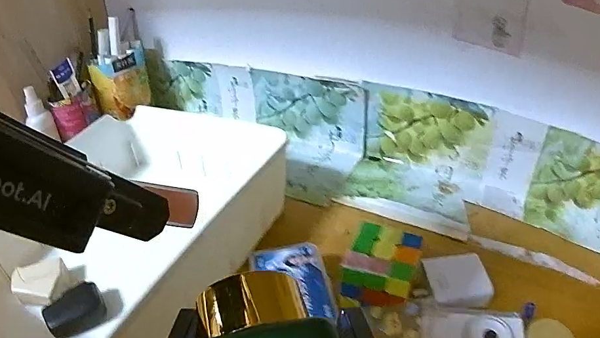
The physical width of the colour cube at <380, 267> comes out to 0.055 metres.
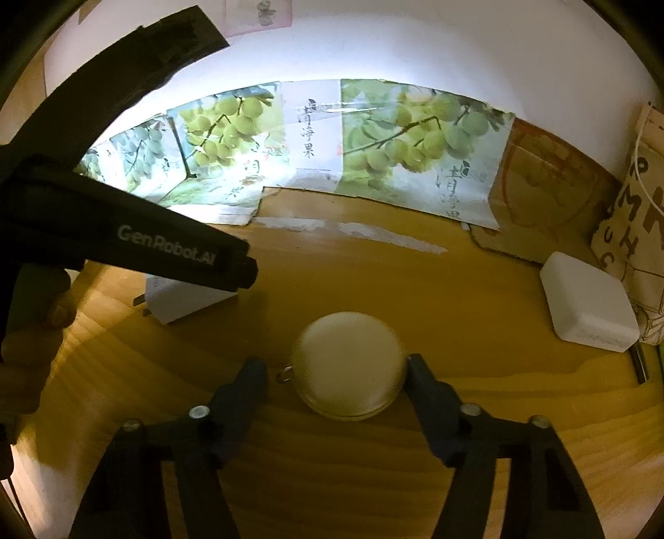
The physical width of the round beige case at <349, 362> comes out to 0.050 metres.
